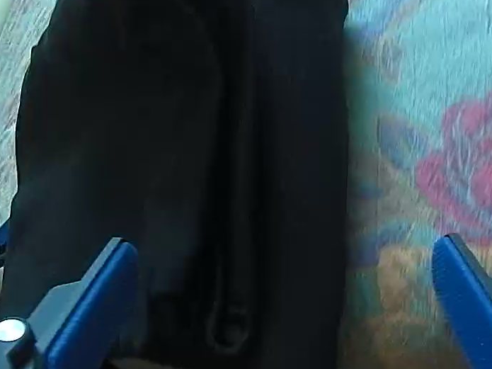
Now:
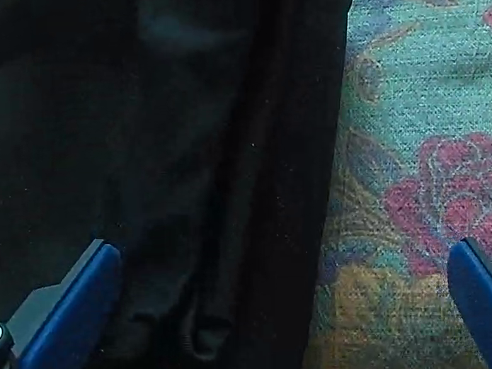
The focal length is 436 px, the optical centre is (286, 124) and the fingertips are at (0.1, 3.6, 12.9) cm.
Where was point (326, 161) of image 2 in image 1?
[340, 150]
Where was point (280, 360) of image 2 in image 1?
[322, 341]
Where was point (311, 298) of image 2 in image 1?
[344, 282]
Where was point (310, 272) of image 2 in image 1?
[341, 258]
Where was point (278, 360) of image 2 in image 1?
[320, 342]
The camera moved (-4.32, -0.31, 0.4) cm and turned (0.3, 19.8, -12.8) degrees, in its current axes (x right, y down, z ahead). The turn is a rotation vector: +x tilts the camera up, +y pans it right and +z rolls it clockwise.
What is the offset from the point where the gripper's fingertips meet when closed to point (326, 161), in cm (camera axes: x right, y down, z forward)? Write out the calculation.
Match in image 1: (340, 150)
Lens distortion: small
Without the rotation = (340, 150) rotated by (-0.3, -19.8, 12.8) degrees = (181, 147)
Disparity in x = 181 - 326 = -145 px
Pixels from centre = 181 - 286 = -105 px
Depth = (focal length * move right - pixels from centre * move ahead) / disparity = (436 * (-4.32) - (-105) * 0.4) / (-145) = (-1883.52 - (-42)) / (-145) = -1841.52 / (-145) = 12.7 cm
Right of the camera = (x - centre x) * depth / focal length = (326 - 286) * 12.7 / 436 = 1.2 cm
Down from the camera = (y - centre y) * depth / focal length = (161 - 124) * 12.7 / 436 = 1.1 cm
From the fingertips = (right, down, depth) - fingertips = (1.2, 1.1, 12.7) - (0.1, 3.6, 12.9) = (1.1, -2.5, -0.2) cm
Between the fingers? no
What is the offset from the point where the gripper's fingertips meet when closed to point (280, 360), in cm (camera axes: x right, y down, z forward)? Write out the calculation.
Match in image 1: (322, 341)
Lens distortion: noticeable, but triangulation still works here
Without the rotation = (322, 341) rotated by (-0.3, -19.8, 12.8) degrees = (116, 341)
Disparity in x = 116 - 280 = -164 px
Pixels from centre = 116 - 286 = -170 px
Depth = (focal length * move right - pixels from centre * move ahead) / disparity = (436 * (-4.32) - (-170) * 0.4) / (-164) = (-1883.52 - (-68)) / (-164) = -1815.52 / (-164) = 11.1 cm
Right of the camera: about -0.2 cm
Down from the camera: about 6.7 cm
From the fingertips = (right, down, depth) - fingertips = (-0.2, 6.7, 11.1) - (0.1, 3.6, 12.9) = (-0.3, 3.1, -1.8) cm
Between the fingers? no
